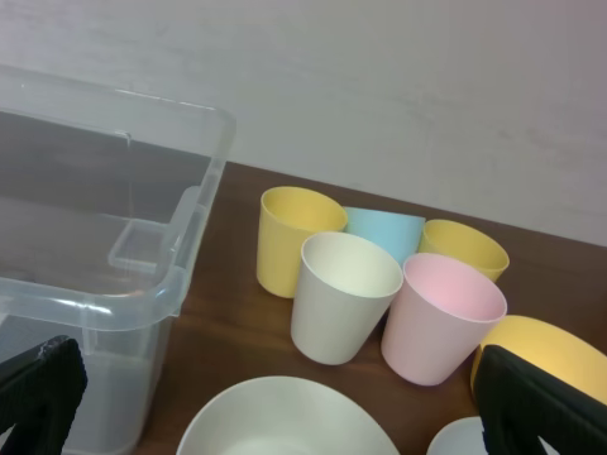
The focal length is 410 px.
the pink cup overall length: 99 mm
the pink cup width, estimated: 64 mm
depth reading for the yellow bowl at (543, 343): 342 mm
